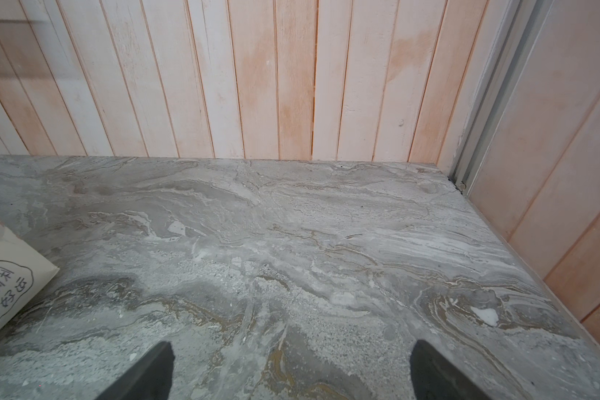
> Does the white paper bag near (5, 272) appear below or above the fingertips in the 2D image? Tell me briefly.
The white paper bag near (5, 272) appears above the fingertips in the 2D image.
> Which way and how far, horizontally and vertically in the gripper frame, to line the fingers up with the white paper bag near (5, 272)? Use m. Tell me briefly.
Shift 0.257 m to the left and 0.051 m down.
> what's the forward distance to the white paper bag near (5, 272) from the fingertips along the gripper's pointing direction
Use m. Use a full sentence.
The approach depth from the fingertips to the white paper bag is about 0.108 m.
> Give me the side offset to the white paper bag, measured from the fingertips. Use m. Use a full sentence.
The side-to-side move that centers the gripper on the white paper bag is 0.257 m to the left.
